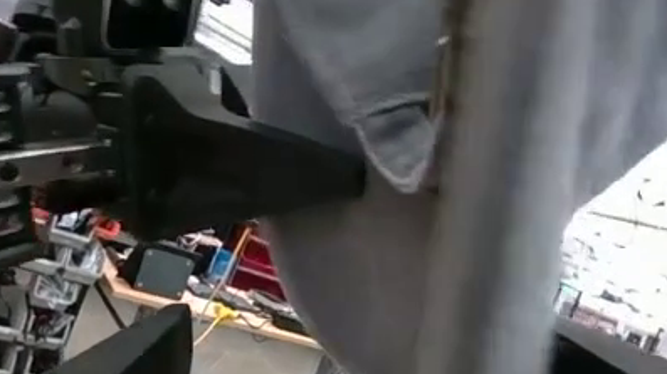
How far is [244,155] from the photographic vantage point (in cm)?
16.6

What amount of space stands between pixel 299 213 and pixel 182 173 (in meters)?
0.040

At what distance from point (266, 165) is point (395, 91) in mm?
44

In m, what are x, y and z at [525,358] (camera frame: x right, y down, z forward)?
(0.033, 0.030, 0.095)

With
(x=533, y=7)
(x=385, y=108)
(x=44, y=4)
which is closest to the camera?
(x=533, y=7)

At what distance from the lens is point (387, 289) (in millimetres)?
157

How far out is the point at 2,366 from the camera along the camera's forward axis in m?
1.972

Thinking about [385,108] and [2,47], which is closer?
[385,108]

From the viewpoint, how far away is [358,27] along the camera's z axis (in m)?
0.156

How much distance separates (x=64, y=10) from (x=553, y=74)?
190 mm

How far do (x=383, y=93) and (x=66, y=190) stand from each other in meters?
0.107

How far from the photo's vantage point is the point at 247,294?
2.935 metres

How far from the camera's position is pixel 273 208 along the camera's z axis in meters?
0.166

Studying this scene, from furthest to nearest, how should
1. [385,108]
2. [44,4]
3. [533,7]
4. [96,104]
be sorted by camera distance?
[44,4] > [96,104] > [385,108] > [533,7]

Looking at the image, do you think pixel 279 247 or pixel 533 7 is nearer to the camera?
pixel 533 7

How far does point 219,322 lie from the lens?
2.407m

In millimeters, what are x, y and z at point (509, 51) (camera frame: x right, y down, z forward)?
(31, -24, 101)

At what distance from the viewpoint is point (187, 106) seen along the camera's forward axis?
170 mm

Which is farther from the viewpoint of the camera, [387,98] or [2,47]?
[2,47]

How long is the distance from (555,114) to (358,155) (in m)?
0.069

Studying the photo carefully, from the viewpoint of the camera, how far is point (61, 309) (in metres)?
2.049

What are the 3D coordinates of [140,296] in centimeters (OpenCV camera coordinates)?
(-81.4, 45.8, 219.0)

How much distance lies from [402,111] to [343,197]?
0.030m
